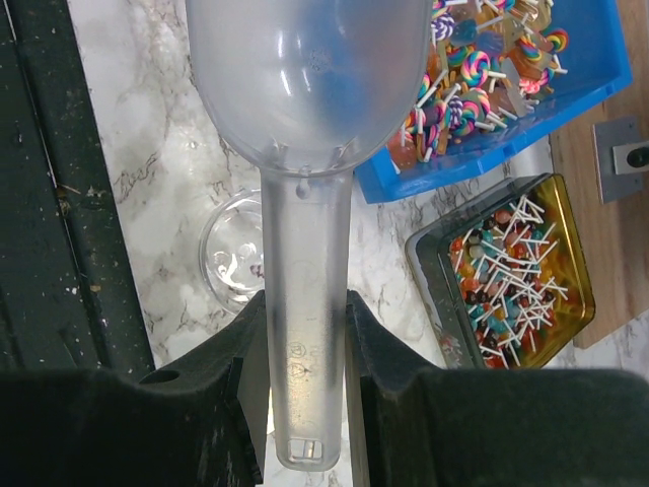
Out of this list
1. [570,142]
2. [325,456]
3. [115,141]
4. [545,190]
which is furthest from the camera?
[570,142]

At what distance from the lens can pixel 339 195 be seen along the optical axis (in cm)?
10.7

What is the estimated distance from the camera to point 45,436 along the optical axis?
31 millimetres

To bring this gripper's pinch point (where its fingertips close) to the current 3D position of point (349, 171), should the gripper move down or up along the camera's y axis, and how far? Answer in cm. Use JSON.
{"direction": "up", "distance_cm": 3.9}

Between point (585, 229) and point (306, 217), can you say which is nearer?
point (306, 217)

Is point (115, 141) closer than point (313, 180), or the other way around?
point (313, 180)

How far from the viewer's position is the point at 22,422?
0.03 metres

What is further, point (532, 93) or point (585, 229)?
point (585, 229)

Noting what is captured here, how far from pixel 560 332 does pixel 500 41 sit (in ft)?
0.99

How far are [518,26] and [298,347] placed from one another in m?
0.34

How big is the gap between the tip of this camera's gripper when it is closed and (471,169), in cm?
16.3

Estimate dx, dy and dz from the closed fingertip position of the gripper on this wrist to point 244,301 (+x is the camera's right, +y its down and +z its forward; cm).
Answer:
(-5.7, 2.3, 15.4)

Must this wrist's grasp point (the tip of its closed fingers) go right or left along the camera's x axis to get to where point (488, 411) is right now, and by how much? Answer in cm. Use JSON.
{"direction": "right", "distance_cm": 1.9}

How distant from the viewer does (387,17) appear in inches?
3.68

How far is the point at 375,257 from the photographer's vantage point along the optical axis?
35.6 cm

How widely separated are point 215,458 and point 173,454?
0.01 m

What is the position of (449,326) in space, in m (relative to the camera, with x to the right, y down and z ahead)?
(0.111, 0.073, 0.363)

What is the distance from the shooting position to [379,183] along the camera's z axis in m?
0.29

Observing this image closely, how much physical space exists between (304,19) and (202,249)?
0.22 meters

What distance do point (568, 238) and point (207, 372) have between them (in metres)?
0.44

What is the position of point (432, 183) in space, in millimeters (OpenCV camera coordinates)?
(72, -44, 274)

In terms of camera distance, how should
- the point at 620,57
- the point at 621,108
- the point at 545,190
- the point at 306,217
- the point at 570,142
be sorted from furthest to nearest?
the point at 621,108
the point at 570,142
the point at 545,190
the point at 620,57
the point at 306,217

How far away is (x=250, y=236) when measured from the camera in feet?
0.99

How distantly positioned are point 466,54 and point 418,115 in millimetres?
67

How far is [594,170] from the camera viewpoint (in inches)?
19.07

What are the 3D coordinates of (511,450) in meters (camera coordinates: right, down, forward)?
(0.014, 0.015, 0.029)

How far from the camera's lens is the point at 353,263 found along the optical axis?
0.34 meters
